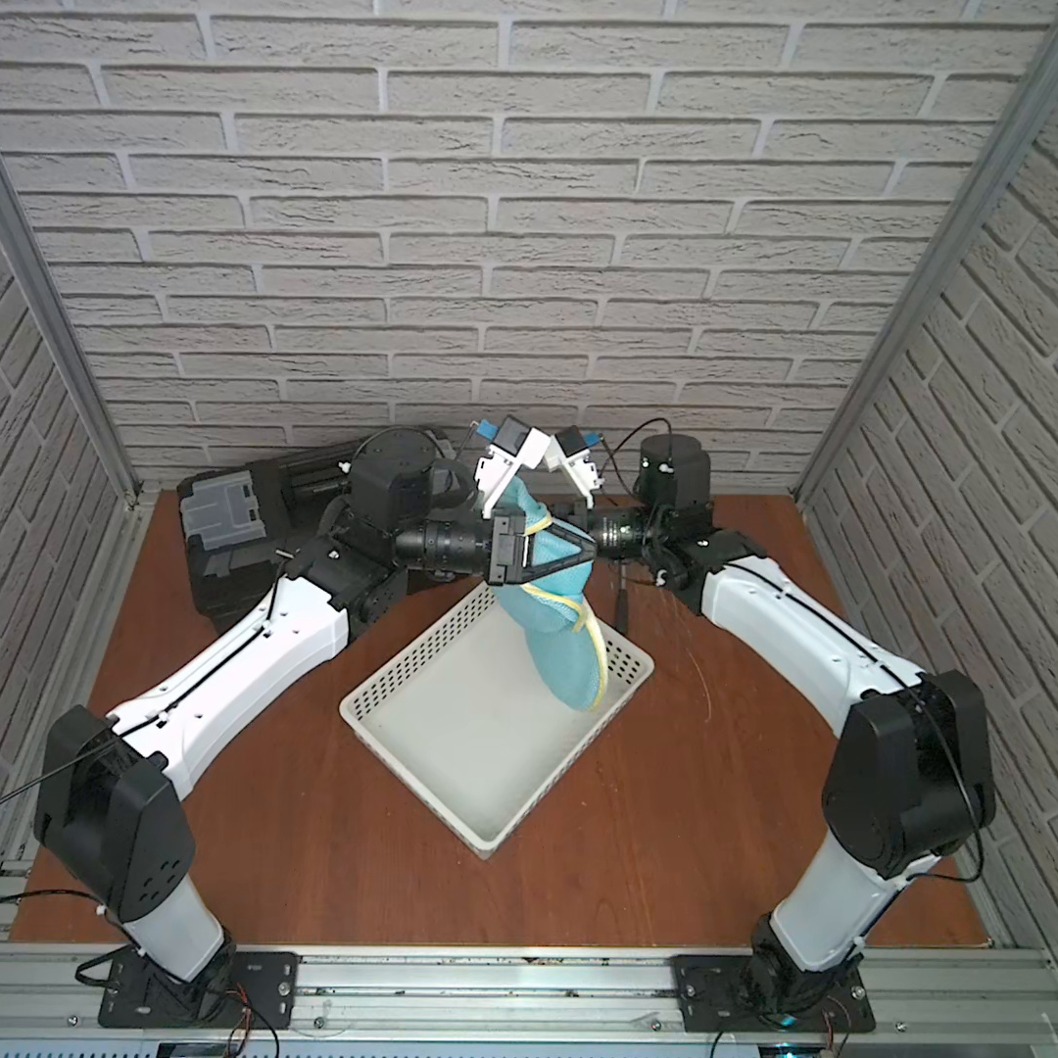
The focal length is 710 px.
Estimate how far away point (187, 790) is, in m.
0.469
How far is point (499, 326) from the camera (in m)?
1.030
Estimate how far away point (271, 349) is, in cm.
105.9
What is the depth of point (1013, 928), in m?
0.833
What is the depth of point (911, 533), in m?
0.999
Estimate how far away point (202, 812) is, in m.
0.882
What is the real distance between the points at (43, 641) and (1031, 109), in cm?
138.3
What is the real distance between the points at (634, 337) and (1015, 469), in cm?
49.2
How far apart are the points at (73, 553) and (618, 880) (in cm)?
90.9
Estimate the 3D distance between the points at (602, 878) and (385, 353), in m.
0.774
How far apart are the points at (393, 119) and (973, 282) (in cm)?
74.8
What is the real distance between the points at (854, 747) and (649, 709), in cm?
49.7
